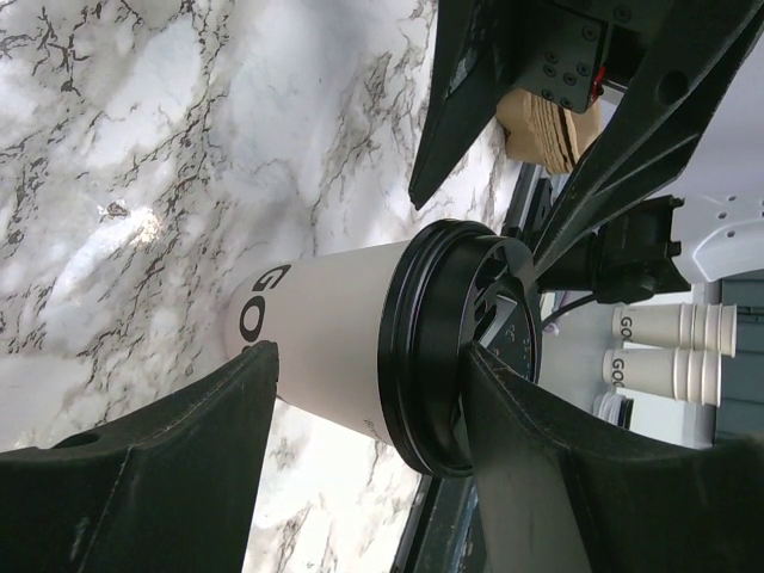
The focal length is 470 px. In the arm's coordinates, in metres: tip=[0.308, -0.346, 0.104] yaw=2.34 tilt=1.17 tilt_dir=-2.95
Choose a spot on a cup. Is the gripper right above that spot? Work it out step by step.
Cup: at (370, 325)
Spot straight below the gripper: (365, 351)
Error right in the picture ≈ -0.002 m
Error up in the picture ≈ 0.009 m
Picture right, in the arm's axes = (cos(yaw), sin(yaw)) = (cos(2.34), sin(2.34)) = (-0.696, 0.718)
Picture up, in the arm's axes = (-sin(yaw), cos(yaw)) = (-0.718, -0.696)
Move = error right × picture right + error up × picture up = -0.002 × (-0.696, 0.718) + 0.009 × (-0.718, -0.696) = (-0.005, -0.008) m
Goal = tip + move = (0.308, -0.346) + (-0.005, -0.008) = (0.303, -0.354) m
Length of the move = √((-0.005)² + (-0.008)²) = 0.009 m
Lined up (within 0.02 m)? 0.009 < 0.02, so yes
